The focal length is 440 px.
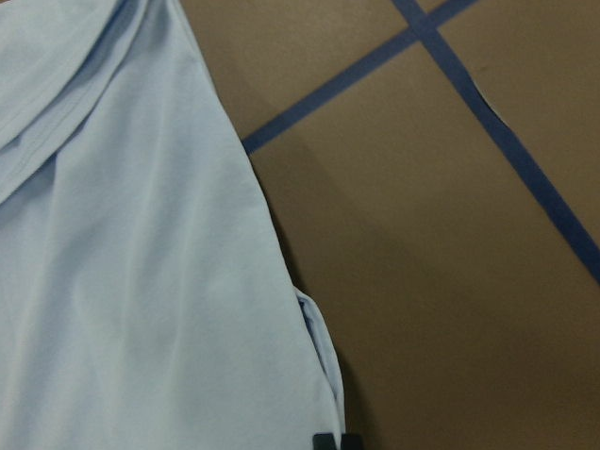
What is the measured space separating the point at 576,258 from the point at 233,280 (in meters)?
0.164

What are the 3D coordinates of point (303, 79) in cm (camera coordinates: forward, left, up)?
(24.2, -0.2, 8.1)

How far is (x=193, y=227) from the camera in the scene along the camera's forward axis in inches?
9.30

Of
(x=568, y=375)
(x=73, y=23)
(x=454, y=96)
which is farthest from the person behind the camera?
(x=73, y=23)

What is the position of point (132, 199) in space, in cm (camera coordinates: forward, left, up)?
(25.1, 9.6, 1.5)

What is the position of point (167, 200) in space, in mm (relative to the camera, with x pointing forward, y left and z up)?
(243, 74, 14)

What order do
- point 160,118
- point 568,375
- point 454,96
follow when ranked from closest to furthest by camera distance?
1. point 568,375
2. point 454,96
3. point 160,118

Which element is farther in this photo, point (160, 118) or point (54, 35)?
point (54, 35)

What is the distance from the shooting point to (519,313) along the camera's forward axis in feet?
0.668

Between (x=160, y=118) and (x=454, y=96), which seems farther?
(x=160, y=118)

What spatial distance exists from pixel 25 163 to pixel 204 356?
0.562ft

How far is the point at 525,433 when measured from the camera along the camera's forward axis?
19.8 cm

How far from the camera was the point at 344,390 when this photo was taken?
220 millimetres

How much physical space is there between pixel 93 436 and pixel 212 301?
10.3cm

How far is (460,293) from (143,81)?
0.706 feet

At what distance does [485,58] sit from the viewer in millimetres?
219

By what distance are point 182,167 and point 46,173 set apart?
9.5 centimetres

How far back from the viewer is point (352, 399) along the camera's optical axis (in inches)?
8.60

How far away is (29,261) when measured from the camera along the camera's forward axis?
0.270 m

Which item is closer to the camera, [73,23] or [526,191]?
[526,191]

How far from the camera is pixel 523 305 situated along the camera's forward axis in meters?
0.204

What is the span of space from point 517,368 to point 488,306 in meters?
0.031

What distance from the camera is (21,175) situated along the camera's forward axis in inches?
10.81
